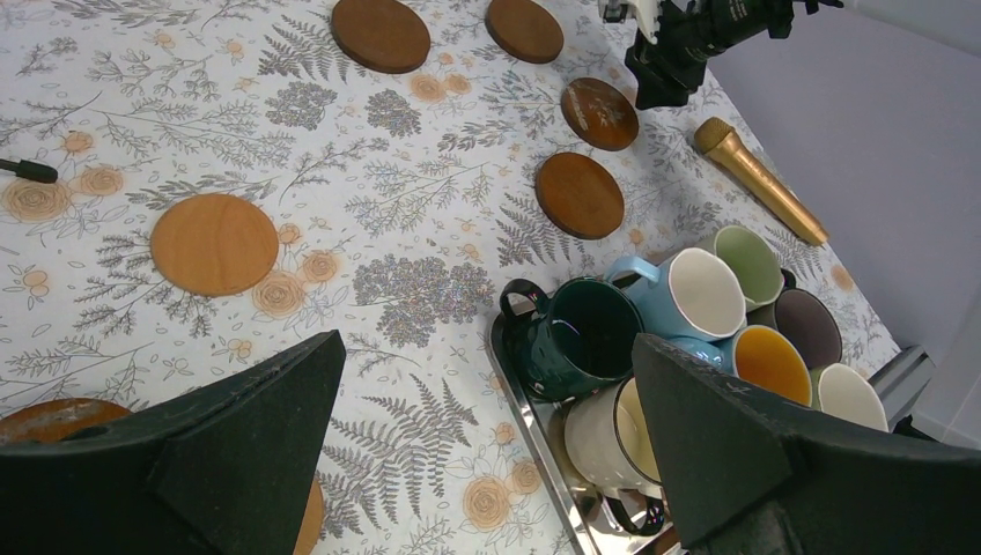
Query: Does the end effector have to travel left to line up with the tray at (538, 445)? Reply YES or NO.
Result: NO
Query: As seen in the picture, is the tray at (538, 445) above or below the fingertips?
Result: below
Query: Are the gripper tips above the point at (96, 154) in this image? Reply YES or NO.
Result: NO
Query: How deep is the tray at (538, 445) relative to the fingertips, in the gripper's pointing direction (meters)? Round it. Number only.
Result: 0.08
